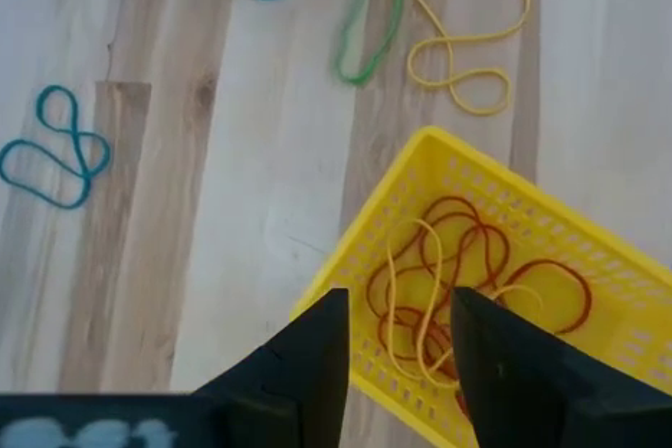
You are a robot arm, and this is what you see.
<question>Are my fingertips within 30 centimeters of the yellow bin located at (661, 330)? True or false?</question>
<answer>True.</answer>
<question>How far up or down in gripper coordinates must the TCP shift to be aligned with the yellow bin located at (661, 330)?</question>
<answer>Down 6.3 centimeters.</answer>
